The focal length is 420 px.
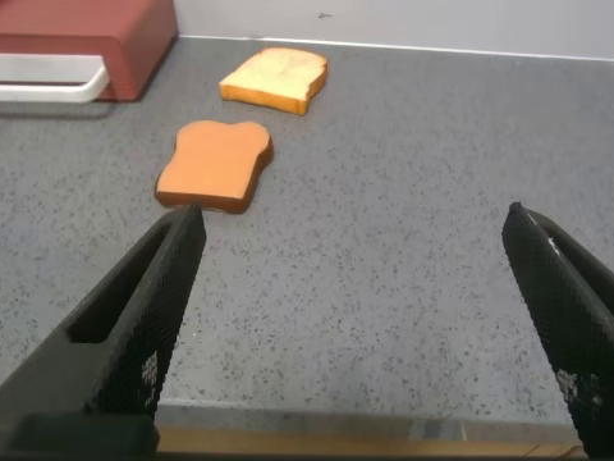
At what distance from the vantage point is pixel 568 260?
9.5 centimetres

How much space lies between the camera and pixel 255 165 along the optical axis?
0.356 metres

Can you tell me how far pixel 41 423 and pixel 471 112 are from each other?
459 millimetres

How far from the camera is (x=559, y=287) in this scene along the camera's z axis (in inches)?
3.65

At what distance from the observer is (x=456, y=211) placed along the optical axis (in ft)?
1.109

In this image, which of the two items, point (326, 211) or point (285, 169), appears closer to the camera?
point (326, 211)

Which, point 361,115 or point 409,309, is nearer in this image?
point 409,309

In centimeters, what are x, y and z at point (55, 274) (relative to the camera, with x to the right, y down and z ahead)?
(-17.8, 3.1, 29.9)

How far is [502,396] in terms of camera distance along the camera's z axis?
0.777 ft

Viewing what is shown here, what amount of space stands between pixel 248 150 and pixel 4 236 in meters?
0.199

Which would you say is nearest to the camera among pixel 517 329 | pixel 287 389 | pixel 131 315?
pixel 131 315

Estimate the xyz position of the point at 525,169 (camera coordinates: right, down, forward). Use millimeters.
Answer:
(203, -56, 378)

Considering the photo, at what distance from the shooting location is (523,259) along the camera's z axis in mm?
111

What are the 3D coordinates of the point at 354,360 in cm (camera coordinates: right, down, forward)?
(2.9, 7.9, 25.2)

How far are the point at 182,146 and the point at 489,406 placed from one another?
307 millimetres

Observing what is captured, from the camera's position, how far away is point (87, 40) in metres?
0.402

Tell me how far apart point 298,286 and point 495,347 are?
134mm

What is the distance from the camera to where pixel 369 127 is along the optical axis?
0.415 m

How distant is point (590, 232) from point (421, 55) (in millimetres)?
302

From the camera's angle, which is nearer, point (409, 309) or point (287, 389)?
point (287, 389)

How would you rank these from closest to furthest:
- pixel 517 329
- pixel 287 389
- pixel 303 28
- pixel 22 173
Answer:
pixel 287 389 < pixel 517 329 < pixel 22 173 < pixel 303 28

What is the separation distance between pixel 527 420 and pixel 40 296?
1.046 ft

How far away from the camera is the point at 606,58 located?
1.816ft
